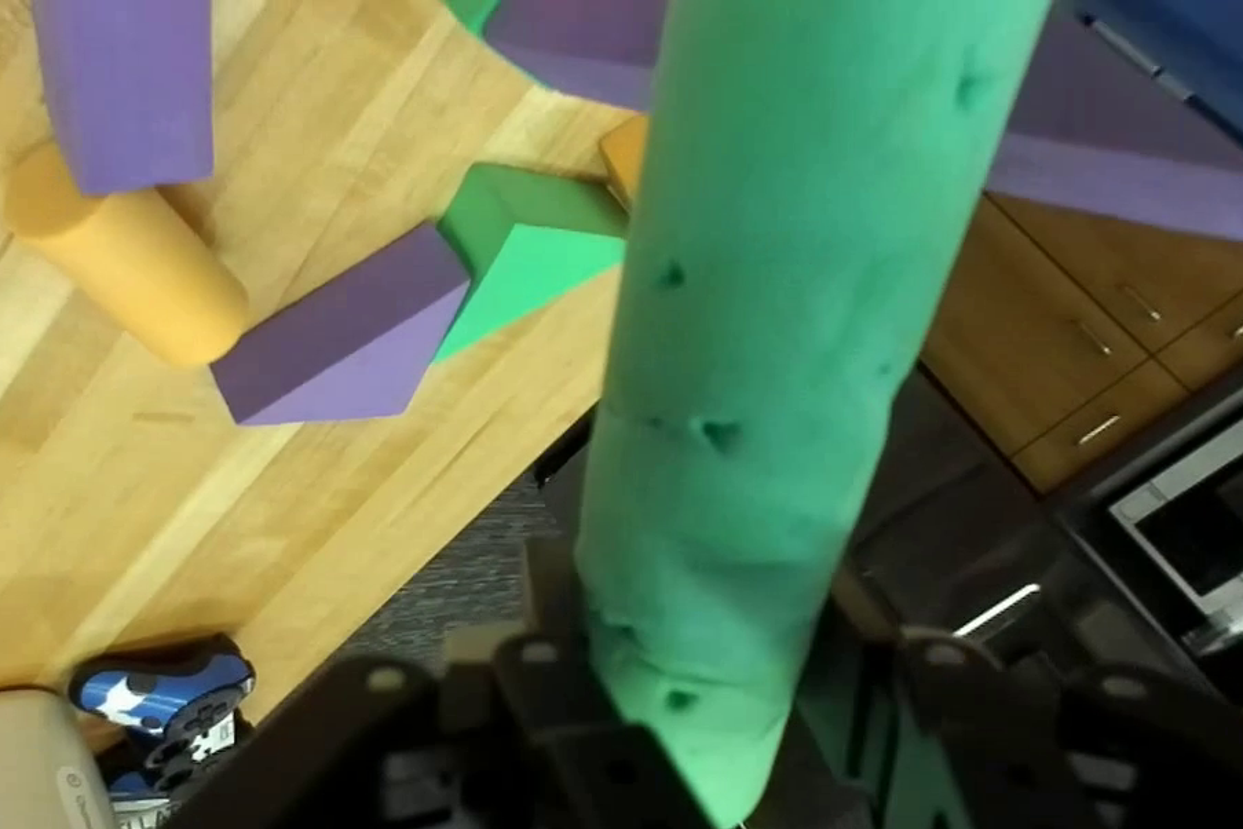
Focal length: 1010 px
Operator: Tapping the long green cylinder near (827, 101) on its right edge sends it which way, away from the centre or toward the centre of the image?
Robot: Toward the centre.
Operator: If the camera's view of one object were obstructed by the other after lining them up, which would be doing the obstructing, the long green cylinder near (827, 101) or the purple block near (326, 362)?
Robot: The long green cylinder.
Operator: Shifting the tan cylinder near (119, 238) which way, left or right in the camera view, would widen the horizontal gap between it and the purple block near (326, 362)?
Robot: Left.
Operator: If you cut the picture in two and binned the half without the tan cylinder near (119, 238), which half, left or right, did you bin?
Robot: Right.
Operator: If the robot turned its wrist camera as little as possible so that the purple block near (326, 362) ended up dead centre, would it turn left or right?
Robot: Left.
